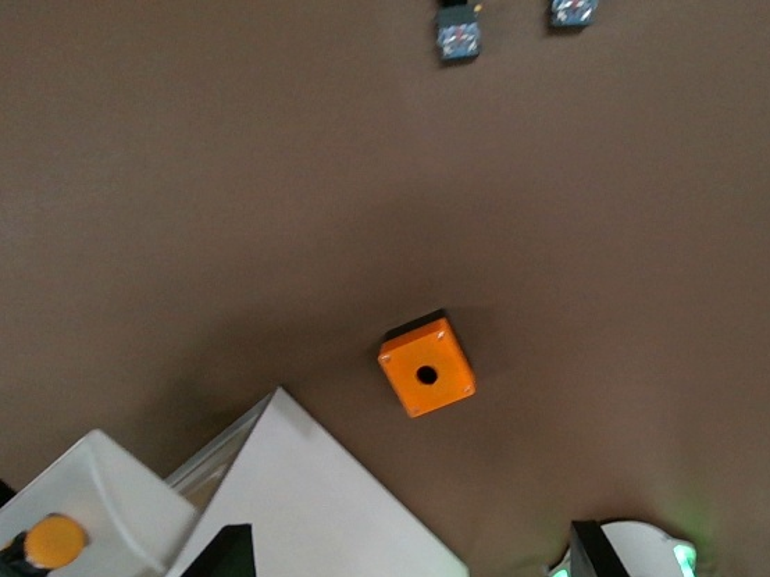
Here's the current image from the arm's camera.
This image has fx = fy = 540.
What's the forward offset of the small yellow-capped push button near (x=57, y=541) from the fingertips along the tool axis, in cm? 22.8
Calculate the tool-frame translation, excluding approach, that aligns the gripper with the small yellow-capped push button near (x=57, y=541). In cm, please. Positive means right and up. (-28.2, -12.2)
